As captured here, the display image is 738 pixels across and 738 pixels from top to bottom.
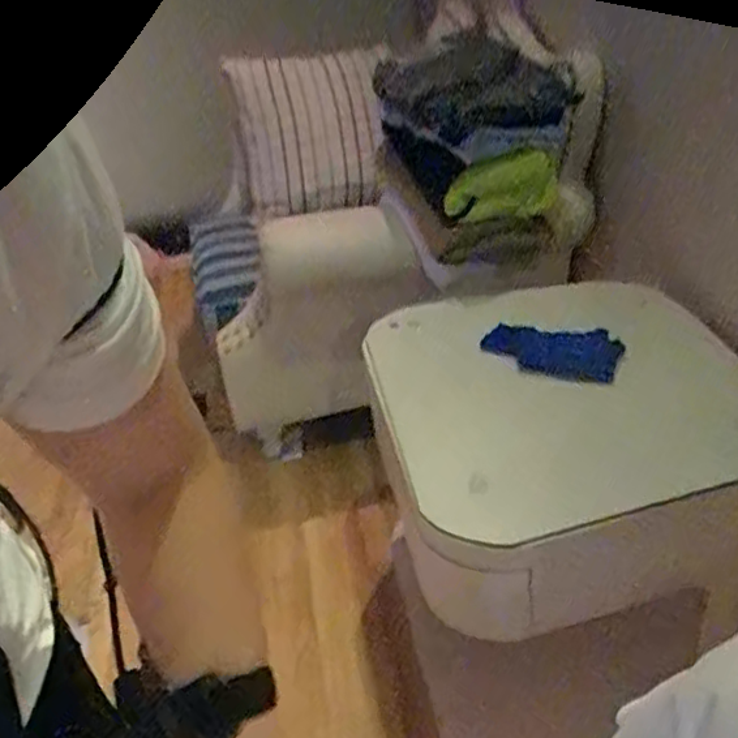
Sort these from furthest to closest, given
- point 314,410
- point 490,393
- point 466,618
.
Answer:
point 314,410
point 490,393
point 466,618

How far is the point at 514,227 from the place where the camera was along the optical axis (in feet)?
3.82

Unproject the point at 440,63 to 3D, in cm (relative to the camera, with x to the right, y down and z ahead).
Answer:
(10.7, -45.8, 115.1)

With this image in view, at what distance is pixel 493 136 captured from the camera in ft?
3.51

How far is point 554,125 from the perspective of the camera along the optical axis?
1160mm

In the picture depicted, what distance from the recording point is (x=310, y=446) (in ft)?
5.69

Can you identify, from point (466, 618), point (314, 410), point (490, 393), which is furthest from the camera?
point (314, 410)

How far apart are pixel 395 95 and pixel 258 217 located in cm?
65.4

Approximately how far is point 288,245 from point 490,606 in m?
1.03

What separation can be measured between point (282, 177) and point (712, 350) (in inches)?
43.27

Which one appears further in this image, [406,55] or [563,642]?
[406,55]

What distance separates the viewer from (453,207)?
3.969 feet

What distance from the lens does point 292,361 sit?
1.73 meters

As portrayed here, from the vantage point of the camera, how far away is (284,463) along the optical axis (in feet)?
5.87

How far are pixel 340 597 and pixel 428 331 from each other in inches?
26.09

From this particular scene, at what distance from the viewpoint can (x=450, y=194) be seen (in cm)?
119.1

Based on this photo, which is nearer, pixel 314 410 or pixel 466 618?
pixel 466 618

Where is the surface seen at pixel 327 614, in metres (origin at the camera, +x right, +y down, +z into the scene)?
(-0.086, 0.516, 1.613)

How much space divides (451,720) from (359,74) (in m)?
1.30

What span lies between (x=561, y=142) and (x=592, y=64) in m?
0.17

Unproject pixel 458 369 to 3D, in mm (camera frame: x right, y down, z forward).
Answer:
(143, 1, 1228)

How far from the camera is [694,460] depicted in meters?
1.03

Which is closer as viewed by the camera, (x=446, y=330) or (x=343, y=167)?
(x=446, y=330)
